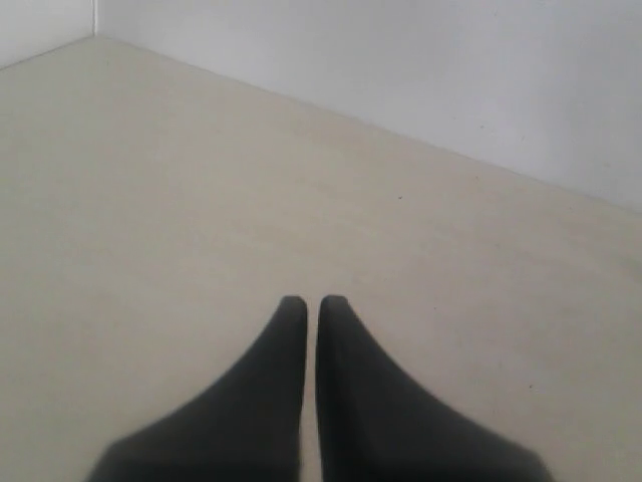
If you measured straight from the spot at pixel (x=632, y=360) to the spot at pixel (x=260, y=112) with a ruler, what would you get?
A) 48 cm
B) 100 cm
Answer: A
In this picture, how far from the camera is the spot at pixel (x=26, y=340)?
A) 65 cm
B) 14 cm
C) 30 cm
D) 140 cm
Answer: C
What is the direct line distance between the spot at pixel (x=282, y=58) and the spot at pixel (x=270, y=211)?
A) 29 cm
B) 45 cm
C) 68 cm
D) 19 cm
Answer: A
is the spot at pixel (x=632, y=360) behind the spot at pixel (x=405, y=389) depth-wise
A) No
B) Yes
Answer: B
